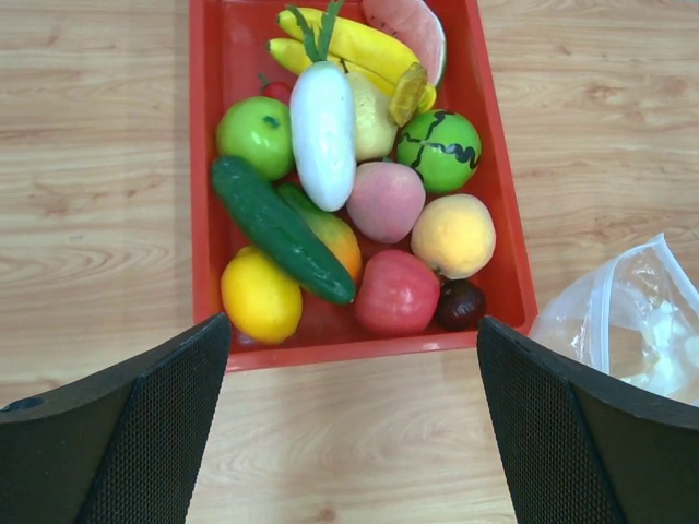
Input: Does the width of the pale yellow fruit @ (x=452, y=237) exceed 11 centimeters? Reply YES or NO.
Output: NO
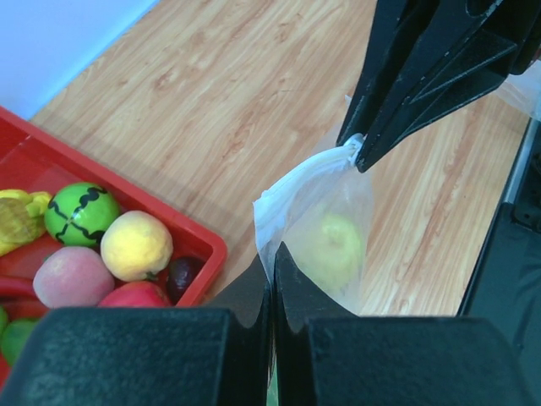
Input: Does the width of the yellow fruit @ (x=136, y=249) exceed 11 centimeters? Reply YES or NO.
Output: NO
